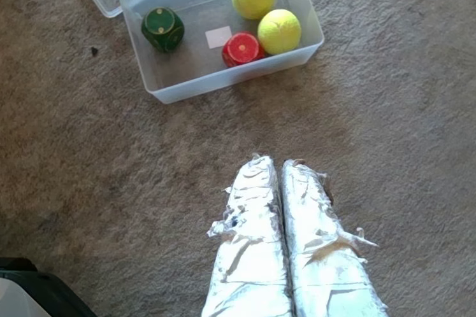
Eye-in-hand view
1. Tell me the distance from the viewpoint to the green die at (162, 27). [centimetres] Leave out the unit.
60.6
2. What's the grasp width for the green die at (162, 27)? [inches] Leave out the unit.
2.4
